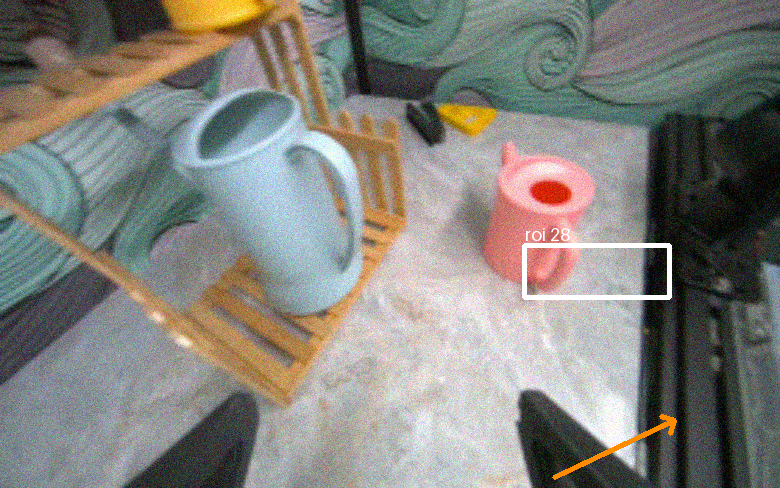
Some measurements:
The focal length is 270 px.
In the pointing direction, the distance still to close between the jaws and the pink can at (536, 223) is 0.21m.
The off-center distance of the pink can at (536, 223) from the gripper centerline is 0.16m to the right.
